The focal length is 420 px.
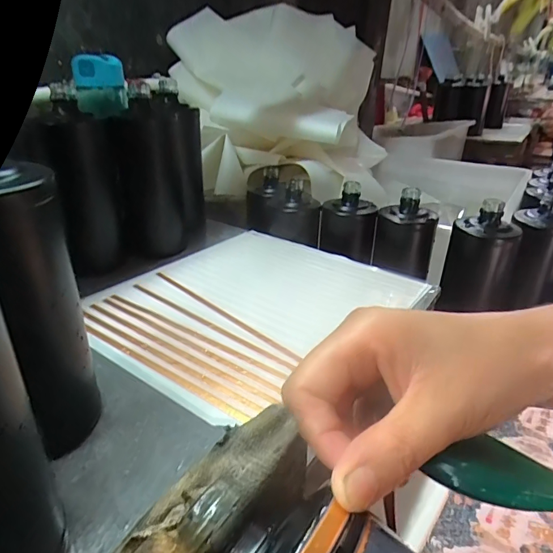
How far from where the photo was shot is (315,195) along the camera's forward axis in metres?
0.756

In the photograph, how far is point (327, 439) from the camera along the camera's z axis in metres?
0.160

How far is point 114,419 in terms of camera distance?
0.298 metres

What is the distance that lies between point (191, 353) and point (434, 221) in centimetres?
36.7

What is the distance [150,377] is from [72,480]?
95mm

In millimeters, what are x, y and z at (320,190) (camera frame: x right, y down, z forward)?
(78, -154, 753)

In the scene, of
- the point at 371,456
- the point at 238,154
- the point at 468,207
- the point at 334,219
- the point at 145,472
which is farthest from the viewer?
the point at 468,207

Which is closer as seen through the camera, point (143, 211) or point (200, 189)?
point (143, 211)

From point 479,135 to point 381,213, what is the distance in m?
1.440

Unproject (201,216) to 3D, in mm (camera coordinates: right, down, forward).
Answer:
(-113, -91, 637)

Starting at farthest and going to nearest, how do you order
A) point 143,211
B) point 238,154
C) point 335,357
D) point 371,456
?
point 238,154 > point 143,211 > point 335,357 > point 371,456

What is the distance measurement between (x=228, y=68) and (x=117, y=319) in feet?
2.837

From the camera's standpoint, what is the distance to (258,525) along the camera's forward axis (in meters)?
0.155

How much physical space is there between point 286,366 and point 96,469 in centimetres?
15.9

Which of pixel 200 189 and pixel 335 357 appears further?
pixel 200 189

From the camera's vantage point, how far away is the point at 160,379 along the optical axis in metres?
0.335

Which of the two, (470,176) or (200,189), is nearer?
(200,189)

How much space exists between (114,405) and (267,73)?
0.891 m

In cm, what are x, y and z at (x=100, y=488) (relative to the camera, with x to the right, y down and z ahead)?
(-10.5, 12.6, 25.2)

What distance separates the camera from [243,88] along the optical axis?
3.597 ft

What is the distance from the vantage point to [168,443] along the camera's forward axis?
11.12 inches

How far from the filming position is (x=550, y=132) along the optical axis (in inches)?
69.99

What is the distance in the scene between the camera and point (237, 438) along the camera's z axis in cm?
18.4
